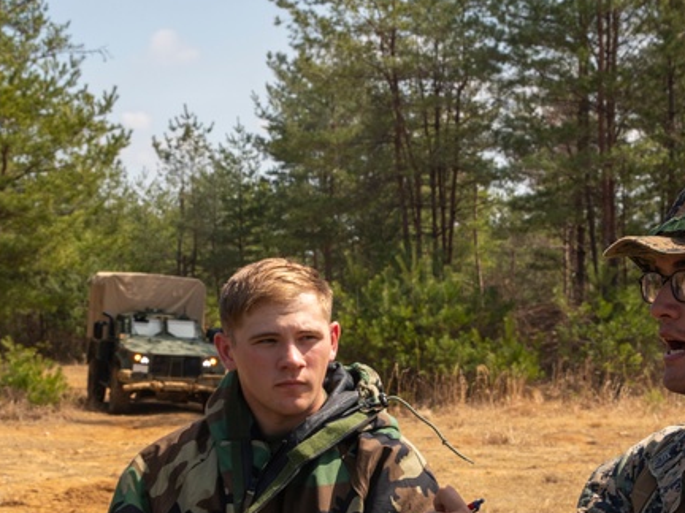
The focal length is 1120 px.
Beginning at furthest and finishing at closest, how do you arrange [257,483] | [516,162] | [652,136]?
[516,162] > [652,136] > [257,483]

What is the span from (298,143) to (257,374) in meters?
29.6

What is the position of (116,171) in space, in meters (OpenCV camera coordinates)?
(-6.46, -2.40, 32.37)

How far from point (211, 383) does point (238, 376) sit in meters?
17.1

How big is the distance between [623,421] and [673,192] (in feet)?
26.3

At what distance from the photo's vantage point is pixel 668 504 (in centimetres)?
225

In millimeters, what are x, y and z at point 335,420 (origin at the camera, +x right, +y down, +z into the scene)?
(-17, 397, 2688)

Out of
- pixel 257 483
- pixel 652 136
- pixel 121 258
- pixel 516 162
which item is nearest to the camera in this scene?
pixel 257 483

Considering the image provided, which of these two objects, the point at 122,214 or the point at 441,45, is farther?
the point at 122,214

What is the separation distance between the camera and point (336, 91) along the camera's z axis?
28.7 meters

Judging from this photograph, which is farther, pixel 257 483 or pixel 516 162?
pixel 516 162

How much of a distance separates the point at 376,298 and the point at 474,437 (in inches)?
266

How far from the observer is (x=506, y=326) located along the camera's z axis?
70.7ft

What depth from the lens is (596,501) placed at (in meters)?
2.45

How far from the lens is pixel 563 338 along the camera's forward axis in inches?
834

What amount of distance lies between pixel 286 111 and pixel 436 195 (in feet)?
22.4

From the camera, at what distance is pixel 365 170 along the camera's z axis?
1246 inches

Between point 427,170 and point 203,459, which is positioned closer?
point 203,459

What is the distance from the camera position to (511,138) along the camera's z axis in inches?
1020

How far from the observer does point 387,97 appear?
29.1 meters

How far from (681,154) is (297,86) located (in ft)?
40.0

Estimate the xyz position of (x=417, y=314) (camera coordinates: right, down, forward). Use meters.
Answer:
(1.42, 1.09, 21.02)

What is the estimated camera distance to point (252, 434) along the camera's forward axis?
9.08 ft
